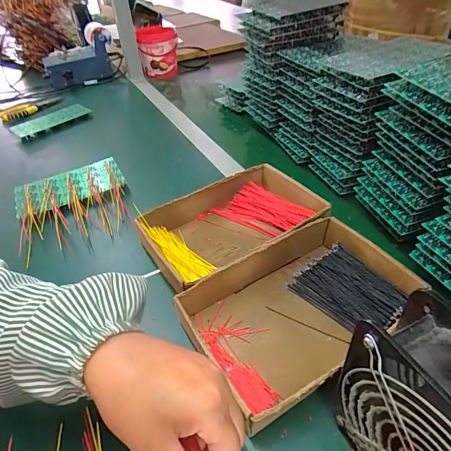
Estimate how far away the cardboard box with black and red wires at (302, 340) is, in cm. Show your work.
Endpoints: (235, 400), (426, 282)
Actual span ≈ 24.2 cm
Span in pixels = √((426 - 235)² + (400 - 282)²) = 225 px
Focal length ≈ 350 px
Depth = focal length × actual span / span in pixels = 350 × 24.2 / 225 = 37.6 cm
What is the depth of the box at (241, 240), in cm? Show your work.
Endpoints: (152, 260), (300, 183)
Actual span ≈ 23.0 cm
Span in pixels = √((300 - 152)² + (260 - 183)²) = 167 px
Depth = focal length × actual span / span in pixels = 350 × 23.0 / 167 = 48.2 cm
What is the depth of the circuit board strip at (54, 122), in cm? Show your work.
Endpoints: (14, 134), (87, 108)
Actual span ≈ 18.3 cm
Span in pixels = √((87 - 14)² + (134 - 108)²) = 77 px
Depth = focal length × actual span / span in pixels = 350 × 18.3 / 77 = 83.2 cm
